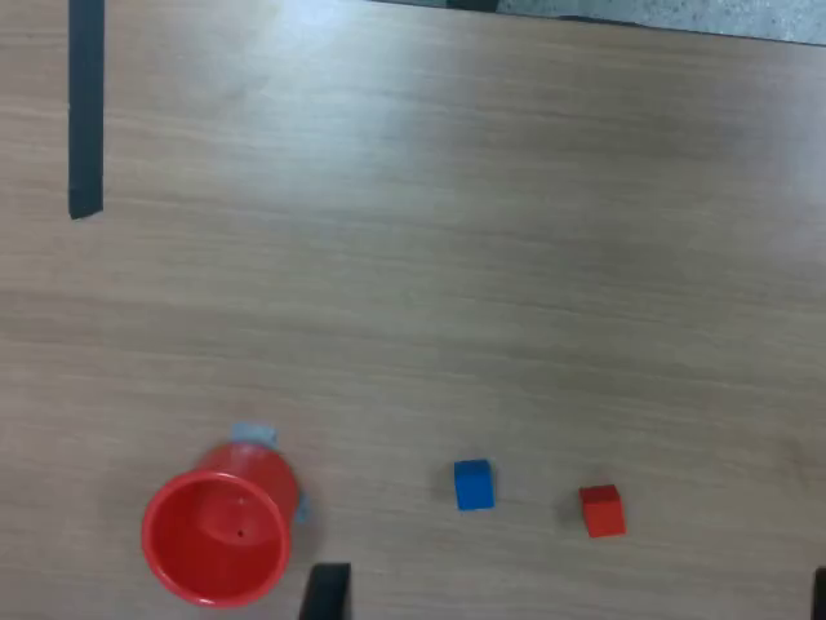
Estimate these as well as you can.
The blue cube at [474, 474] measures 2.5 centimeters across.
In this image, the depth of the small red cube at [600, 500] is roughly 54.1 centimeters.
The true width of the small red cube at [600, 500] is 2.7 centimeters.
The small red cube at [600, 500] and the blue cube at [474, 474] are 8.8 centimeters apart.
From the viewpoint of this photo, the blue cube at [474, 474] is 54.0 centimeters away.
